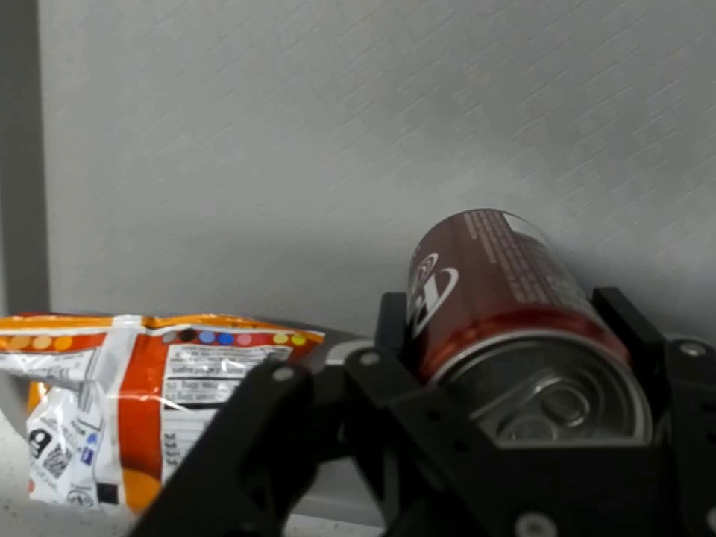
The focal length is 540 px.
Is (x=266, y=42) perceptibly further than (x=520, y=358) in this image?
Yes

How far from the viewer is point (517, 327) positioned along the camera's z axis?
4.83 inches

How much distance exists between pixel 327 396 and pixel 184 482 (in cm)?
3.7

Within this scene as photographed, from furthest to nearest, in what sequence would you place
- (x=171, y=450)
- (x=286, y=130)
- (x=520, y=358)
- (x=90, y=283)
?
(x=90, y=283) → (x=286, y=130) → (x=171, y=450) → (x=520, y=358)

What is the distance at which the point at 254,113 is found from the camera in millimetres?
210

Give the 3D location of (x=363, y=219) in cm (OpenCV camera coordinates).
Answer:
(0.2, -2.0, 22.1)

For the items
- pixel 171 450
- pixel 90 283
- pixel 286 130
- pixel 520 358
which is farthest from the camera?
pixel 90 283

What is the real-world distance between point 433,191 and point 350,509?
0.154 meters

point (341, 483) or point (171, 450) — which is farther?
point (341, 483)

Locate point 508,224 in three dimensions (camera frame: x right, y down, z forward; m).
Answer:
(0.051, -0.015, 0.181)

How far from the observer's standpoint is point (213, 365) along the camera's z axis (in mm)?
194

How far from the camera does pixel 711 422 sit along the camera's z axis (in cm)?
8.5

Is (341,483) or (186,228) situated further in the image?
(341,483)

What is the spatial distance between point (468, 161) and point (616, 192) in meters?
0.060

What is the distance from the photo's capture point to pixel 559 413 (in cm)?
12.9

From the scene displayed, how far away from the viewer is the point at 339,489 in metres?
0.259

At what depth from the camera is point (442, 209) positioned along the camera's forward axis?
8.49 inches

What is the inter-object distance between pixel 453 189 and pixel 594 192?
0.181ft

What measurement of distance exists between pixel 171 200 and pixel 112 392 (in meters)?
0.079

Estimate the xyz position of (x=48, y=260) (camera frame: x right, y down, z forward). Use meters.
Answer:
(-0.130, -0.003, 0.240)

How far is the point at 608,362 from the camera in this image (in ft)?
0.401

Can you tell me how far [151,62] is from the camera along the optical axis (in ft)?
0.679
